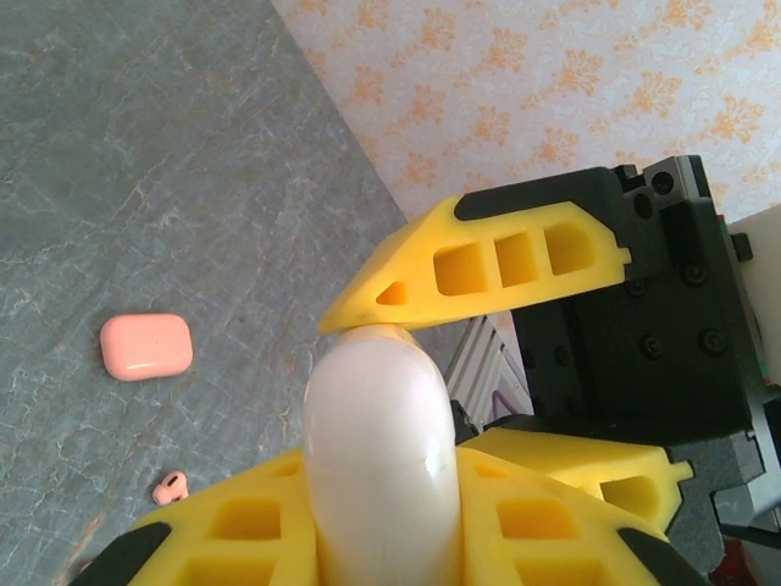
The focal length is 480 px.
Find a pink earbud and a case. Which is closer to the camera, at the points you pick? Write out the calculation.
Pink earbud: at (169, 490), depth: about 31.3 cm
Case: at (380, 427), depth: about 5.9 cm
Comparison: 5.9 < 31.3
Answer: case
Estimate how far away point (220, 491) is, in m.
0.069
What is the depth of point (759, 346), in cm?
11.9
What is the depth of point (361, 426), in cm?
5.9
